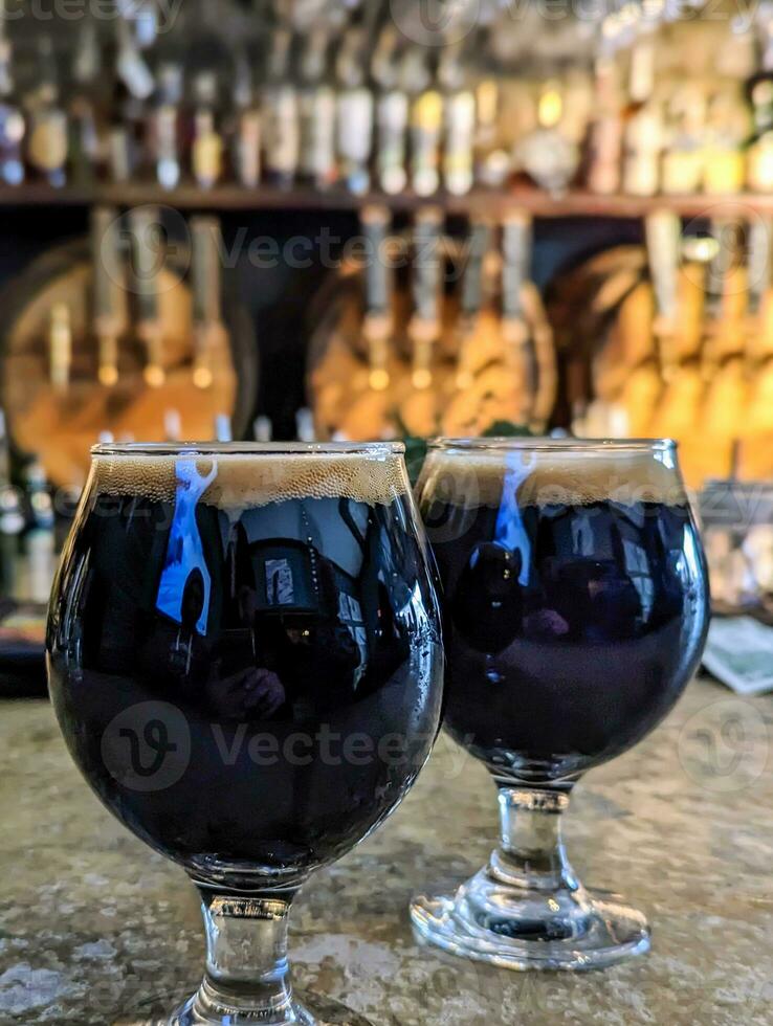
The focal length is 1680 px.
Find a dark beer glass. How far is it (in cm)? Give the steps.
Location: (554, 665)
Edge pixels: (529, 966), (575, 443)
Apparent size = sqrt((575 - 529)**2 + (966 - 443)**2) = 525 px
Actual size ~ 14.5 cm
Distance from the camera = focal length * actual size / apparent size = 1680 * 14.5 / 525 = 46.4 cm
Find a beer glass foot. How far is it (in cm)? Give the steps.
Location: (530, 927)
Edge pixels: (411, 916), (647, 937)
Apparent size = sqrt((647 - 411)**2 + (937 - 916)**2) = 237 px
Actual size ~ 6.5 cm
Distance from the camera = focal length * actual size / apparent size = 1680 * 6.5 / 237 = 46.1 cm
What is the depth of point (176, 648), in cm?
38.6
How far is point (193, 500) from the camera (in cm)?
39.5
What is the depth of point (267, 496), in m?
0.394
